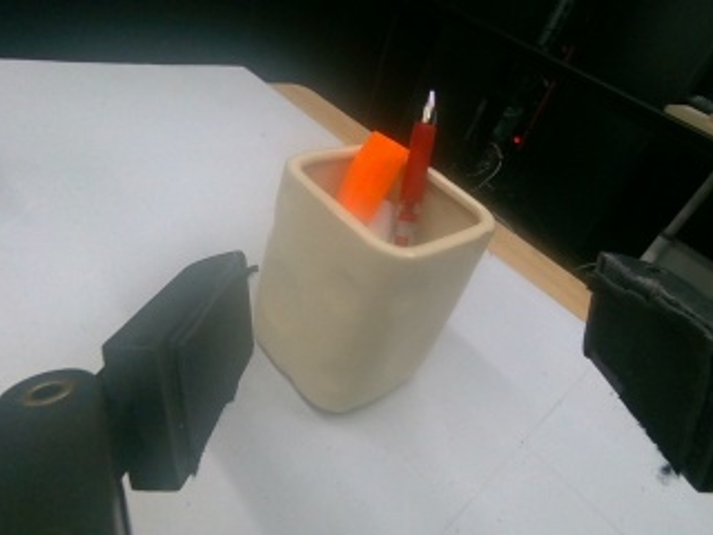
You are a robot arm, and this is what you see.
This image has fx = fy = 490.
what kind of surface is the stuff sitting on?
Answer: a white tabletop
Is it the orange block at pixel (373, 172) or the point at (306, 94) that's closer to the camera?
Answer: The orange block at pixel (373, 172).
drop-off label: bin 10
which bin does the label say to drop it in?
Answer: bin 10
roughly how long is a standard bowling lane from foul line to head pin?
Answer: It's 60 feet, or about 18.3 meters.
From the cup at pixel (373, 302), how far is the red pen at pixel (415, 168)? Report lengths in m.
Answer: 0.081 m.
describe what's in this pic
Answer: A cream-colored holder with a red pen and an orange item in it stands on a white table between two black gripper fingers.
